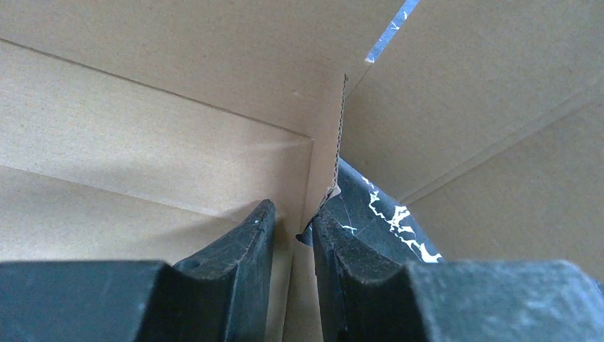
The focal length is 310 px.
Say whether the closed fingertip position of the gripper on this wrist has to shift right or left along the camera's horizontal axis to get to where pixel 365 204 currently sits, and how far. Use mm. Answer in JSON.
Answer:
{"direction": "right", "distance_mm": 42}

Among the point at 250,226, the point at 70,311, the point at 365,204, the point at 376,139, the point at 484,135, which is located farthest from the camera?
the point at 365,204

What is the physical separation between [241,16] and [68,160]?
0.09 metres

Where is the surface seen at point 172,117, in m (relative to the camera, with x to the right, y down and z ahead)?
(-0.060, -0.027, 0.148)

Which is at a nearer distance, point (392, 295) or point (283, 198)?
point (392, 295)

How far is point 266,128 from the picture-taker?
0.16m

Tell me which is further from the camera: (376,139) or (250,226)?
(376,139)

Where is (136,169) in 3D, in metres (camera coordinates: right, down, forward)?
(-0.069, -0.002, 0.133)

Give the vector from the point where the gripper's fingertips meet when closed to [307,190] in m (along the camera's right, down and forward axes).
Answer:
(0.008, -0.009, 0.008)

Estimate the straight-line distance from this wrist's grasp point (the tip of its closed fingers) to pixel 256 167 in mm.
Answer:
27

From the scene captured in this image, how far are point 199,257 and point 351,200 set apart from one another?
0.11 m

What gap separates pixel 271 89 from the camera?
0.472 ft

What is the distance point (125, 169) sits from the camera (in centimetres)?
13.1

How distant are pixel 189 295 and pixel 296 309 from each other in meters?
0.10

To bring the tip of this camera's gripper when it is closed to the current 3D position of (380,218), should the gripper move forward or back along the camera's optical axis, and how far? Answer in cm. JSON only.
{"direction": "forward", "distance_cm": 2.7}

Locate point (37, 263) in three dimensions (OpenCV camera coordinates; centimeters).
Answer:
(-2.9, 1.0, 3.4)

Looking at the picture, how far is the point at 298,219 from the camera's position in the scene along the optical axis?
0.15 meters

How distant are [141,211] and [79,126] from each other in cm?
4.7

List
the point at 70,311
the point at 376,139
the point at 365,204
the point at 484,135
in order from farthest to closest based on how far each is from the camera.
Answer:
the point at 365,204
the point at 376,139
the point at 484,135
the point at 70,311

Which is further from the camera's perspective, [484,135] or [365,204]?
[365,204]

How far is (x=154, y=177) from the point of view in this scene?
0.13m

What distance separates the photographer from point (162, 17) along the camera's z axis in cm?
12.6

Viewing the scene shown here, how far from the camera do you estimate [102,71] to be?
145mm

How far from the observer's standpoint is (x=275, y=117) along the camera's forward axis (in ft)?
0.53

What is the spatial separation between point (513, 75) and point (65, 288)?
139mm

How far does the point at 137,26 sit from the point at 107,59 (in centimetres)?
2.7

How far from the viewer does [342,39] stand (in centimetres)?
11.7
